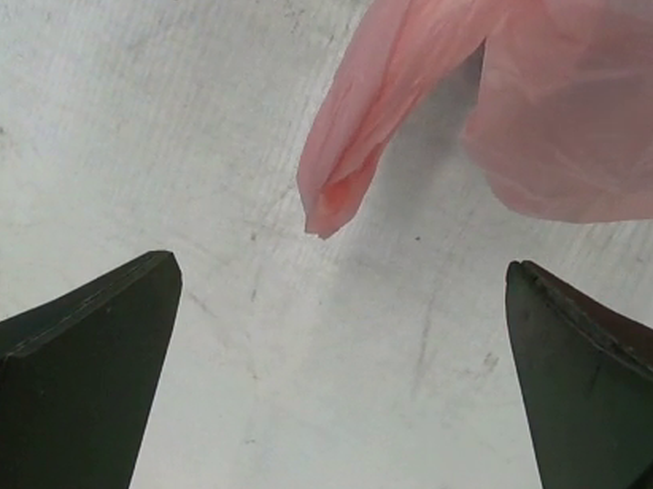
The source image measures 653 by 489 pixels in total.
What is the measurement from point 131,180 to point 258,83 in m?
0.08

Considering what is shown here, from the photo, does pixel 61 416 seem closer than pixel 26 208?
Yes

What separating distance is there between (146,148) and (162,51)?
0.05m

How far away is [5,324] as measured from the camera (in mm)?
103

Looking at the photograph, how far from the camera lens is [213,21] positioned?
290 mm

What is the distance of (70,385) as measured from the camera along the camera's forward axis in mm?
101

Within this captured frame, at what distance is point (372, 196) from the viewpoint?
0.970ft

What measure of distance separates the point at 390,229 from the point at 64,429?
0.700ft

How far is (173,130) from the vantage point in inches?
12.16

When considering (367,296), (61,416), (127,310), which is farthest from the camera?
(367,296)

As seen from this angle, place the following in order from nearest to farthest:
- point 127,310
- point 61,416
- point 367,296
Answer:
1. point 61,416
2. point 127,310
3. point 367,296

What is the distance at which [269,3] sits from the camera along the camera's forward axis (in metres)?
0.28

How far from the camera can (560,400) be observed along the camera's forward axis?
109mm

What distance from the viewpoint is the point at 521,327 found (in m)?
0.14

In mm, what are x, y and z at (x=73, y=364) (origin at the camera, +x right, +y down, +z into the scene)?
(-40, 19, 102)

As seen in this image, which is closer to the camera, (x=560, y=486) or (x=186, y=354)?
(x=560, y=486)

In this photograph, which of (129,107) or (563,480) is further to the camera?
(129,107)

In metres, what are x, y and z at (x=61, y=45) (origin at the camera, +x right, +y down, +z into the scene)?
(-0.132, -0.099, 0.310)

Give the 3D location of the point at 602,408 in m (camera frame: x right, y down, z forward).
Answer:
(0.040, 0.024, 0.089)

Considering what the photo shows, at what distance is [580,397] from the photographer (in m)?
0.10

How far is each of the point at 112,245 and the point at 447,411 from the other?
7.56 inches

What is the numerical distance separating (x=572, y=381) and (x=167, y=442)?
0.30 meters

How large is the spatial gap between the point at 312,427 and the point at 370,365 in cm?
4.9
